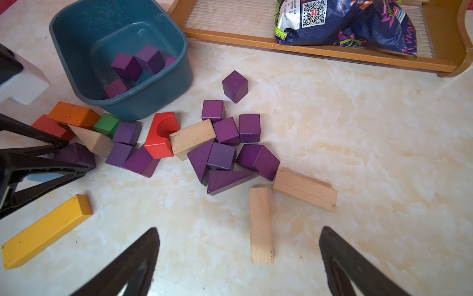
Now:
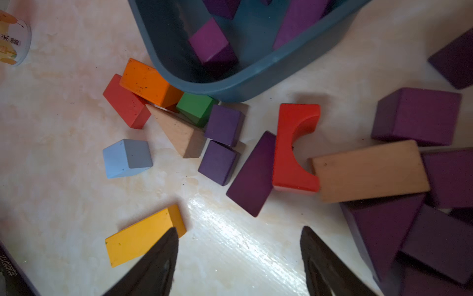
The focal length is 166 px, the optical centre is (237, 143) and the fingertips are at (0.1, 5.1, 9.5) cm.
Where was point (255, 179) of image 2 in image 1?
[142, 156]
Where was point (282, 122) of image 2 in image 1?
[153, 121]
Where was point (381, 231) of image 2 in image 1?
[199, 158]
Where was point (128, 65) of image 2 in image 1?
[57, 105]
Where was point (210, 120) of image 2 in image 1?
[116, 131]
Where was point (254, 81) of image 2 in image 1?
[136, 102]
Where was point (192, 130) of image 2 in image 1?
[99, 134]
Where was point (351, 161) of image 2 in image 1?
[186, 131]
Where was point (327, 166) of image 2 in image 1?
[175, 136]
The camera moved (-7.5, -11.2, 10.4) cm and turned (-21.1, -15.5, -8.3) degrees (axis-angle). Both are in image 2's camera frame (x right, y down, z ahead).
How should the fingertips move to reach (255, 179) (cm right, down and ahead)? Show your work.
Same point in image 1: (142, 156)
Lens distortion: small
Without the rotation = (142, 156) rotated by (21.1, 15.5, 8.3) degrees = (195, 85)
Parallax in y = 85 - 179 = -94 px
Pixels from centre = 85 - 143 = -58 px
Depth = (focal length × move down - pixels from centre × move ahead) / parallax = (166 × (-11.2) - (-58) × 10.4) / (-94) = (-1859.2 - (-603.2)) / (-94) = -1256 / (-94) = 13.4 cm
Right of the camera ≈ 1.5 cm
Down from the camera ≈ 2.7 cm
Offset = (right, down, depth) - fingertips = (1.5, 2.7, 13.4) - (0.1, 5.1, 9.5) = (1.4, -2.4, 3.9) cm
Between the fingers? no
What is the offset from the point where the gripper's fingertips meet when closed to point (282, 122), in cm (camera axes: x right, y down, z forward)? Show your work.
Same point in image 1: (153, 121)
Lens distortion: small
Without the rotation = (153, 121) rotated by (21.1, 15.5, 8.3) degrees = (205, 48)
Parallax in x = 205 - 282 = -77 px
Pixels from centre = 205 - 237 = -32 px
Depth = (focal length × move right - pixels from centre × move ahead) / parallax = (166 × (-7.5) - (-32) × 10.4) / (-77) = (-1245 - (-332.8)) / (-77) = -912.2 / (-77) = 11.8 cm
Right of the camera = (x - centre x) × depth / focal length = (282 - 237) × 11.8 / 166 = 3.2 cm
Down from the camera = (y - centre y) × depth / focal length = (122 - 143) × 11.8 / 166 = -1.5 cm
Offset = (right, down, depth) - fingertips = (3.2, -1.5, 11.8) - (0.1, 5.1, 9.5) = (3.1, -6.6, 2.3) cm
Between the fingers? no
